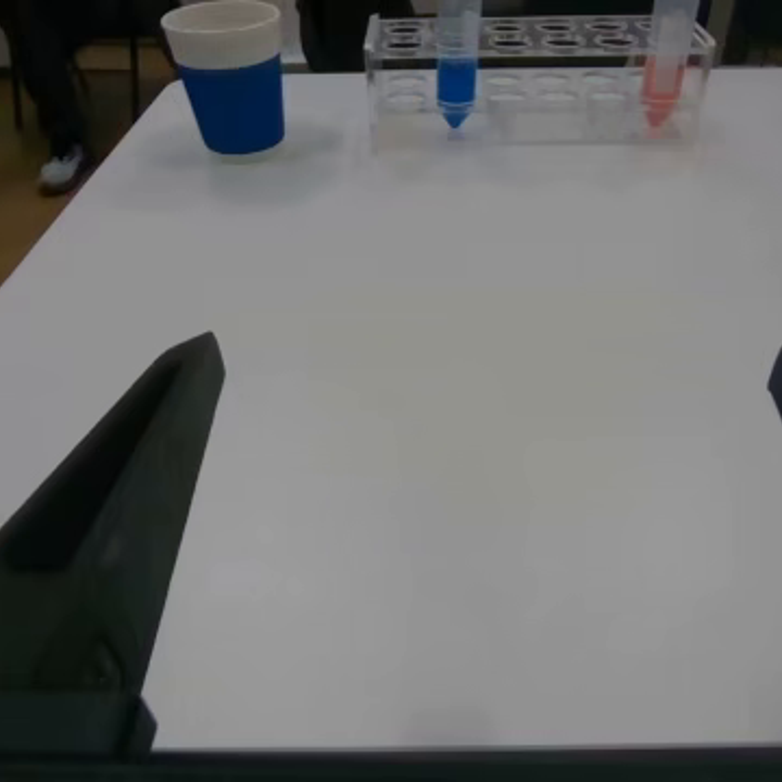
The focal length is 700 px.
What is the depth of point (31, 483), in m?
0.289
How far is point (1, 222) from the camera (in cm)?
189.7
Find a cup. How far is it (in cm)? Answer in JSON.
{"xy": [222, 33], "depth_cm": 43.3}
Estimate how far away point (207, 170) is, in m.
0.491
